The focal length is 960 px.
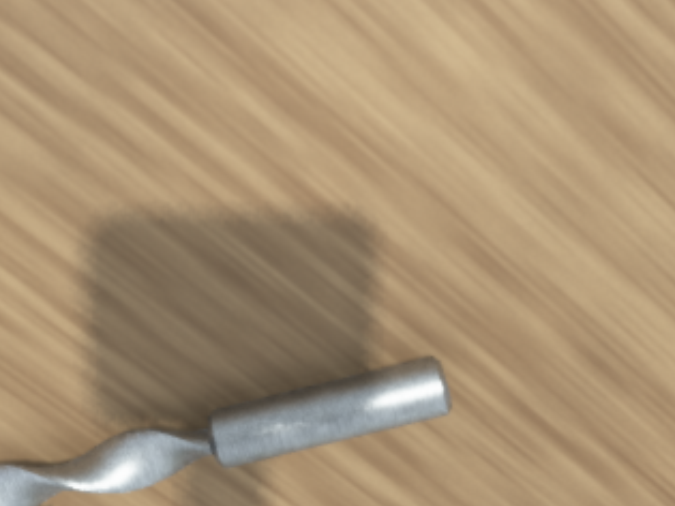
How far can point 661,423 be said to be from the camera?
180 millimetres

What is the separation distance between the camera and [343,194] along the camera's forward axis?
0.158 meters

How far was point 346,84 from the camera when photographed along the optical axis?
151mm

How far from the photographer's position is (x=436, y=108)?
0.505 feet

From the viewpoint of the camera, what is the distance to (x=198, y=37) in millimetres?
146

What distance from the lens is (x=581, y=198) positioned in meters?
0.162

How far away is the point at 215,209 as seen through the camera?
15.7 centimetres
